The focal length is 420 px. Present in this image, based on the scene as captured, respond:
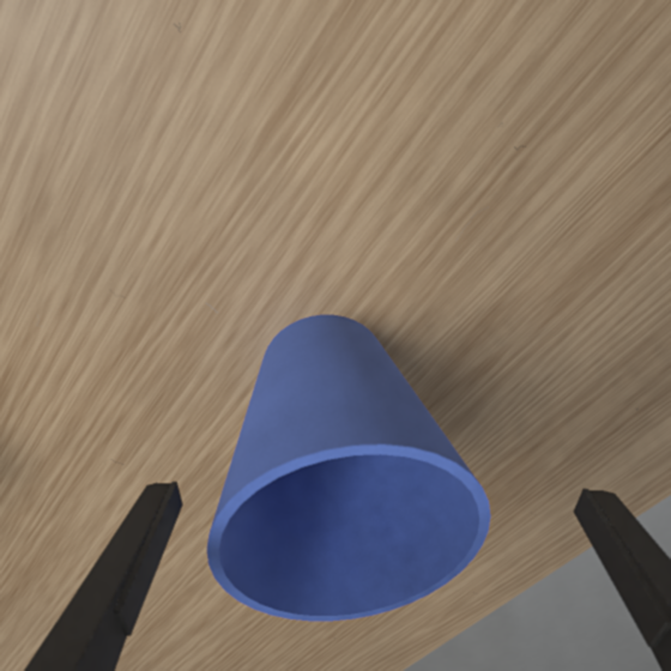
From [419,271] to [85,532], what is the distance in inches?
8.35

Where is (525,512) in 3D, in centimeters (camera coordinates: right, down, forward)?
(11.5, 10.7, 25.3)

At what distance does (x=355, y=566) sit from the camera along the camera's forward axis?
139mm

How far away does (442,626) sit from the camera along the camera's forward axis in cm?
31.6

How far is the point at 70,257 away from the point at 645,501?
1.099 ft

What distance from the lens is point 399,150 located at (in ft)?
0.456

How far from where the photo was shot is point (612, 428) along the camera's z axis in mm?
223

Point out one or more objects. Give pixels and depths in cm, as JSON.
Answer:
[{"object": "cup", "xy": [345, 506], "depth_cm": 15.5}]

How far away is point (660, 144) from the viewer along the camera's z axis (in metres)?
0.148

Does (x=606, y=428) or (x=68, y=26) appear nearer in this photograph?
(x=68, y=26)

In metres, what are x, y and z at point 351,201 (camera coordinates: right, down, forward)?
(0.006, -0.047, 0.146)

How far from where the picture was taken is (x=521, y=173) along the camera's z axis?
5.82 inches

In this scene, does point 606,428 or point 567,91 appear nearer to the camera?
point 567,91

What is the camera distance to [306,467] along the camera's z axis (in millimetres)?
166

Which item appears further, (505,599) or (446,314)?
(505,599)

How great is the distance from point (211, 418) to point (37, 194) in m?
0.106

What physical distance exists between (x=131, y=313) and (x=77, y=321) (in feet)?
0.066

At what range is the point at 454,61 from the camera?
12.8 centimetres
